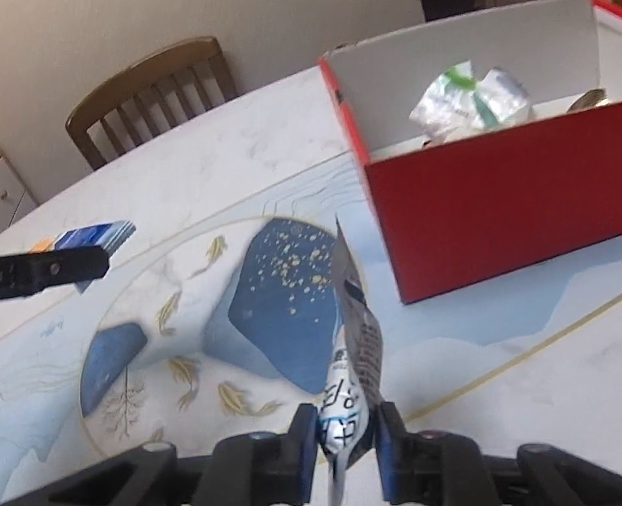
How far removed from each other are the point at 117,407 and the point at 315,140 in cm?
33.9

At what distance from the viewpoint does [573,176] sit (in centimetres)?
24.8

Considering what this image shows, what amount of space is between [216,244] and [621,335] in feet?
1.100

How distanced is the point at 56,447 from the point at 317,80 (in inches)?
22.10

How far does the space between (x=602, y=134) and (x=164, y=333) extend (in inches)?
13.28

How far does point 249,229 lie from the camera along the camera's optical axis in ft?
1.416

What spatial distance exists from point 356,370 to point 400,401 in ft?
0.474

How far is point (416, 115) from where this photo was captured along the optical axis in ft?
1.135

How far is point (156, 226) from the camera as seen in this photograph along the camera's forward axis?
0.502 metres

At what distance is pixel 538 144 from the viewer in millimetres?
232

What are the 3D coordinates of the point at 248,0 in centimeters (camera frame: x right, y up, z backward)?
(-17.8, 68.6, -117.5)

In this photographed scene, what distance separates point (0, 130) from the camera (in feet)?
3.742

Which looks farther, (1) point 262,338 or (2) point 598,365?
(1) point 262,338

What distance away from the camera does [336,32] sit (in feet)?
4.235

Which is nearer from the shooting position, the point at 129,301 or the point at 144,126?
the point at 129,301

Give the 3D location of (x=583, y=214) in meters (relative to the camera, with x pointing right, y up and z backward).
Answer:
(0.170, 0.028, -0.269)

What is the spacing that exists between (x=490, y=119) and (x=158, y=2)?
3.673 ft

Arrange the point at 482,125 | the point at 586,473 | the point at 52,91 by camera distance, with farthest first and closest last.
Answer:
1. the point at 52,91
2. the point at 482,125
3. the point at 586,473

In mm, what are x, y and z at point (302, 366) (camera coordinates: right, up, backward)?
(-6, -72, -299)

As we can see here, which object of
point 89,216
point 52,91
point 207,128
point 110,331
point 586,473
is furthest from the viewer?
point 52,91

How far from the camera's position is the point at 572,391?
0.729ft

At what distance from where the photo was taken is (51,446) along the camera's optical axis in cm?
31.8

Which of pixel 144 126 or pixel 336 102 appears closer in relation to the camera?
pixel 336 102
